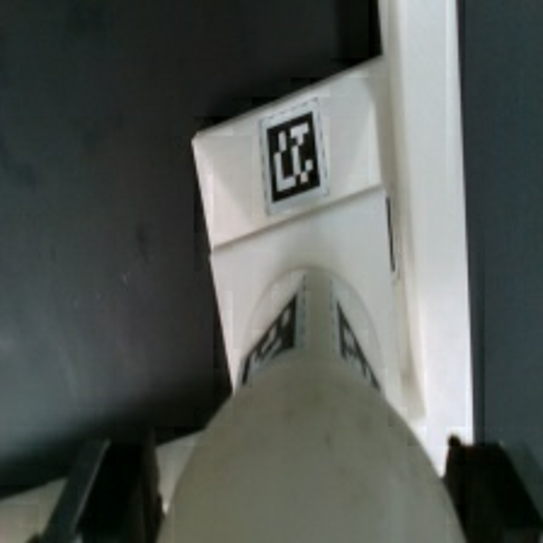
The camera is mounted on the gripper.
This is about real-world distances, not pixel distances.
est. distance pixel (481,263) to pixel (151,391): 170 mm
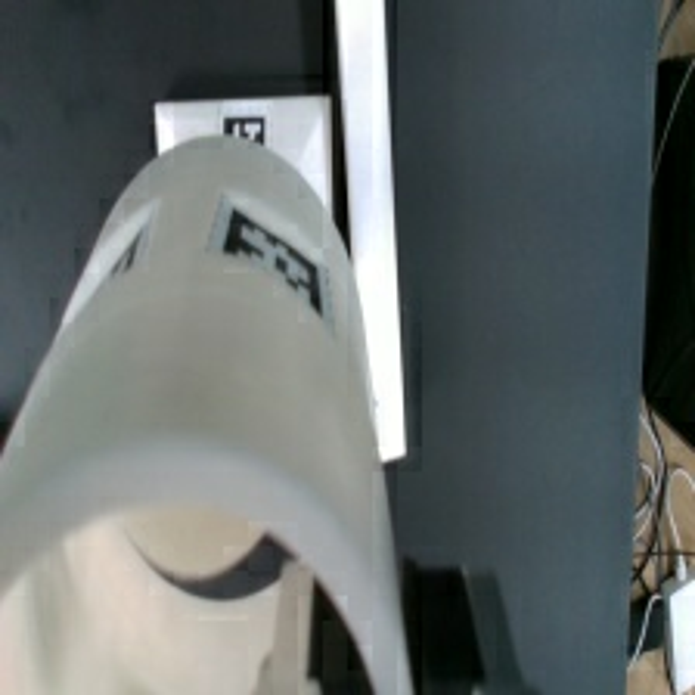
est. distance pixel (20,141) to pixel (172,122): 78 mm
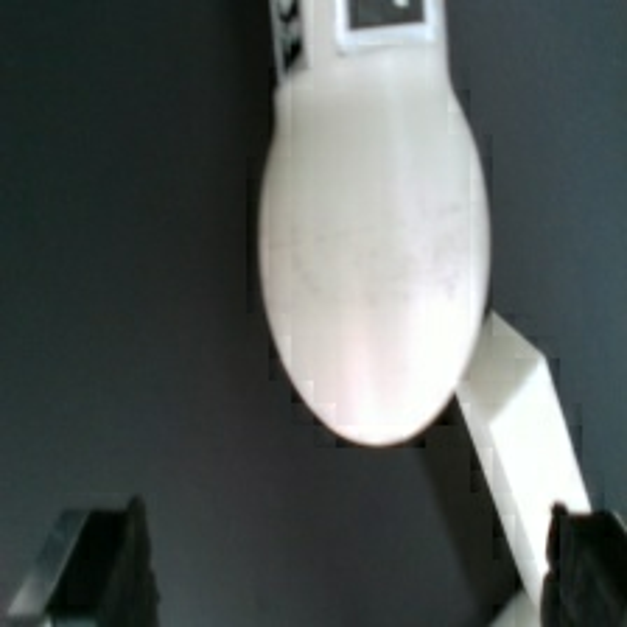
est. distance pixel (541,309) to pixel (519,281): 11 mm
